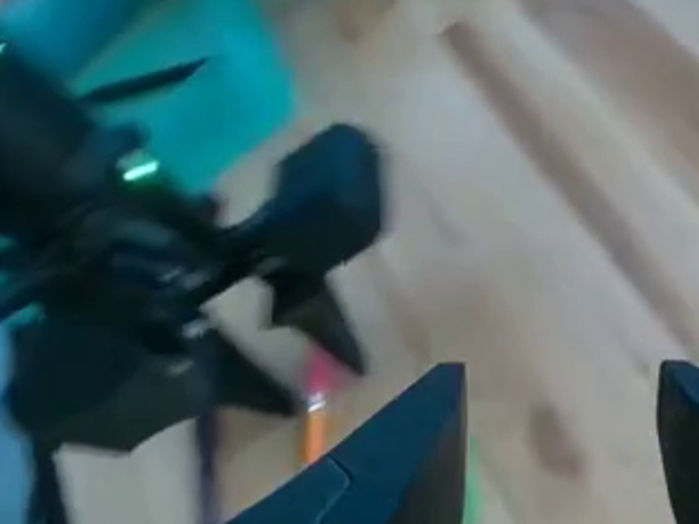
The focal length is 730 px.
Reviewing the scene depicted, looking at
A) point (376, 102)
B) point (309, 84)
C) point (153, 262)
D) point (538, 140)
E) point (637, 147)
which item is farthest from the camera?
point (309, 84)

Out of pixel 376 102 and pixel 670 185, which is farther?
pixel 376 102

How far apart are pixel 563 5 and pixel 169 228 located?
22.3 cm

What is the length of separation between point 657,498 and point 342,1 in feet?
1.09

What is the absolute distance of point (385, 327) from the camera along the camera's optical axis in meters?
0.35

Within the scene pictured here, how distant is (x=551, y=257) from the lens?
31.3 cm

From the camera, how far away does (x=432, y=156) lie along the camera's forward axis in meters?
0.37

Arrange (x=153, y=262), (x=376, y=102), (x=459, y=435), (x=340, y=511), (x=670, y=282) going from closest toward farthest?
(x=340, y=511), (x=459, y=435), (x=153, y=262), (x=670, y=282), (x=376, y=102)

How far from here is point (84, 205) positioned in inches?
9.15

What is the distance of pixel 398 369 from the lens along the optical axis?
13.34 inches

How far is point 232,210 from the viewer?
440 mm

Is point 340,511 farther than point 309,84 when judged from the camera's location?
No

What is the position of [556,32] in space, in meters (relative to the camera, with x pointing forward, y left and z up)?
(0.351, -0.102, 0.115)

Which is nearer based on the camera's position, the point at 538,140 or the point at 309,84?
the point at 538,140

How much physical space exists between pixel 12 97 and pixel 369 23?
0.25 m

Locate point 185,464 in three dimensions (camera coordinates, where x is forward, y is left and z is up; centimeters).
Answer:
(39.2, 8.0, -10.2)

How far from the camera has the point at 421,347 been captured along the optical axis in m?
0.34

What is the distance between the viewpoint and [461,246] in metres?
0.34

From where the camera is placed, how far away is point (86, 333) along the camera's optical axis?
268 mm

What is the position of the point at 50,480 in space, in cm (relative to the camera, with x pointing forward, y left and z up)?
(45.1, 16.5, -12.3)

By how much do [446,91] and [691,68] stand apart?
126mm

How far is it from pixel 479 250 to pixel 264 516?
0.28 metres

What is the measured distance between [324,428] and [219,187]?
0.560ft
